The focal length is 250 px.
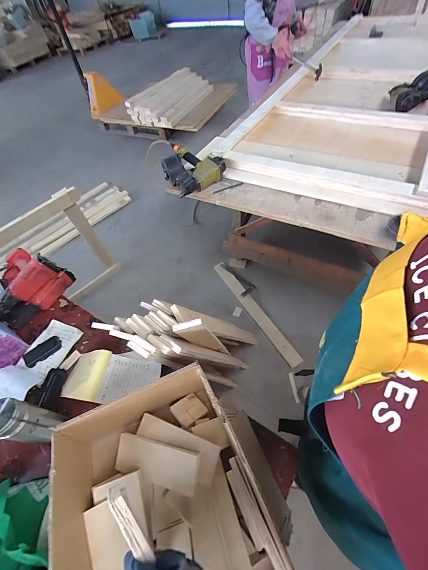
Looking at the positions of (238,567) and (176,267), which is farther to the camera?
(176,267)

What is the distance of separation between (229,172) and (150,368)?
0.974m

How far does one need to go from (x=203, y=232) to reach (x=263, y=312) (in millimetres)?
888

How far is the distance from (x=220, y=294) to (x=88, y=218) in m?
1.458

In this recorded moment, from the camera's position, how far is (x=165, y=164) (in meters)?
1.224

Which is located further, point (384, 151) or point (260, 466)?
point (384, 151)

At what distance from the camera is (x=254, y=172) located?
1.194m

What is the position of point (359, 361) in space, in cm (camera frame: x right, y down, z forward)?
(13.0, 6.8, 22.6)

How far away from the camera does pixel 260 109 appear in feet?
4.726

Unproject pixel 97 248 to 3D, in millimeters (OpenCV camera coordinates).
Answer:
(-856, -267, 1867)

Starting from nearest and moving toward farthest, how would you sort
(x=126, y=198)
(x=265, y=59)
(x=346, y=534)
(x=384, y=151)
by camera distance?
(x=346, y=534) < (x=384, y=151) < (x=265, y=59) < (x=126, y=198)

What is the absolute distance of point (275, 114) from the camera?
142.9cm

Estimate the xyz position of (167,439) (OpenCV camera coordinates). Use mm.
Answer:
(-100, 334, 546)

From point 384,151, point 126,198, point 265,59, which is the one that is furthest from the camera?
point 126,198

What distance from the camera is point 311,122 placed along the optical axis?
1.385 m

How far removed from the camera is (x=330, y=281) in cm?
138.6

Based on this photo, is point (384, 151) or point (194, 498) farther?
point (384, 151)

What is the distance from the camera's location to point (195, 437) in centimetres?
53.6

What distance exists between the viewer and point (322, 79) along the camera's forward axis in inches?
64.53

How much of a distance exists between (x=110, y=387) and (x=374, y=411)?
66.8 centimetres

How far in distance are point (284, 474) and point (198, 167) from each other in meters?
1.167

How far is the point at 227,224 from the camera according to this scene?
6.858ft

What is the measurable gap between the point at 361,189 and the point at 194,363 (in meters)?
0.957
